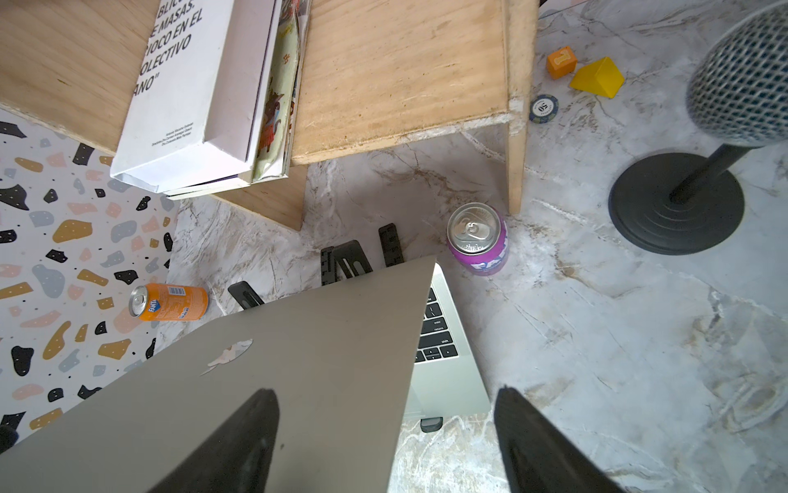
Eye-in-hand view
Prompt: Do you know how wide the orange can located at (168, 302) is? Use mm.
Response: About 66 mm, judging by the image.

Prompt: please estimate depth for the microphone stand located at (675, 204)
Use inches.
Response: Roughly 11.9 in from the viewpoint.

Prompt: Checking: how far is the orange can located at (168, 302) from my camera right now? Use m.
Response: Maybe 0.517 m.

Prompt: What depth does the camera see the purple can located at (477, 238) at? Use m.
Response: I'd say 0.285 m.

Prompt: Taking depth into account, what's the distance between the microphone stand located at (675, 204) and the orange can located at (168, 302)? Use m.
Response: Best guess: 0.771 m.

